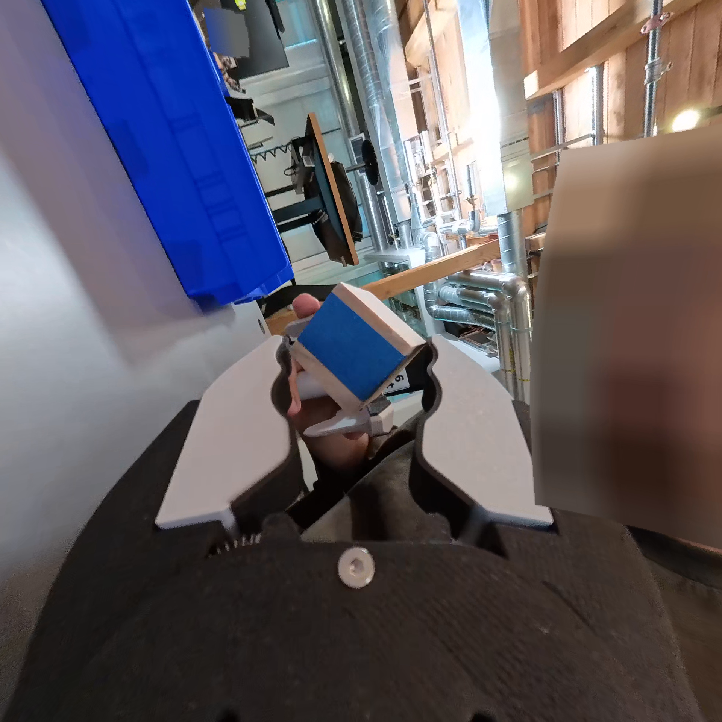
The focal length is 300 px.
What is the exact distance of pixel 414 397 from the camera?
3.44 m

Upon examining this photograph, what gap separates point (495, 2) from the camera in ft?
6.60

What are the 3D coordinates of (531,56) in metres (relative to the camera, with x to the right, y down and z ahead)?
(1.488, -2.658, 2.648)

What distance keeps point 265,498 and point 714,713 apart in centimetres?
26.0

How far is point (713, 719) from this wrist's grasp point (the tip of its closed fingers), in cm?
25.6

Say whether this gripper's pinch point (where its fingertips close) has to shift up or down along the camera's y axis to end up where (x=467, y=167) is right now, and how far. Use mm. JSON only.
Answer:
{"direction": "up", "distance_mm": 1771}

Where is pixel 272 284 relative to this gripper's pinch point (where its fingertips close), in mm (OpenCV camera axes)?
(-125, -100, 286)

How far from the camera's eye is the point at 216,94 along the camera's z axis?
252 millimetres

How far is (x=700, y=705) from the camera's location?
0.15m

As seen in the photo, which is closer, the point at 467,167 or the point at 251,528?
the point at 251,528

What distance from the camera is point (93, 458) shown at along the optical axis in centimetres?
12.6

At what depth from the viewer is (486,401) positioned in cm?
9.0

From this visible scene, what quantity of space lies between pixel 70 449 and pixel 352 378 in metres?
0.11

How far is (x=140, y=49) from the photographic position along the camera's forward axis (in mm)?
242

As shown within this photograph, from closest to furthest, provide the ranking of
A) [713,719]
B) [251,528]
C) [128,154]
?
1. [251,528]
2. [713,719]
3. [128,154]

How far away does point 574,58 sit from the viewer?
81.05 inches

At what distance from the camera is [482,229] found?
311.8 cm

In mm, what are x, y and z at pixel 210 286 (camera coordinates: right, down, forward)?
(-145, -72, 291)

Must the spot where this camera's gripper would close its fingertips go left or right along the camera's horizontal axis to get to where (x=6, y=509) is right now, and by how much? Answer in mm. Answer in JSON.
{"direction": "left", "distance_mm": 105}

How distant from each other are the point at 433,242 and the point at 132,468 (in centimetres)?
448.0

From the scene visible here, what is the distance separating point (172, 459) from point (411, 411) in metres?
3.35

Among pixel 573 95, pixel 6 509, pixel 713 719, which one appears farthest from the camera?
pixel 573 95

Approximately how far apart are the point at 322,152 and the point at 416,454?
1833 mm

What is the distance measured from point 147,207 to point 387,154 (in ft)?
18.36

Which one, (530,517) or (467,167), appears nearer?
(530,517)

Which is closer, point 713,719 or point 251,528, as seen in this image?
point 251,528

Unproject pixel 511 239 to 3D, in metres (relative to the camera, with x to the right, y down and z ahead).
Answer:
(1.331, -1.078, 2.683)
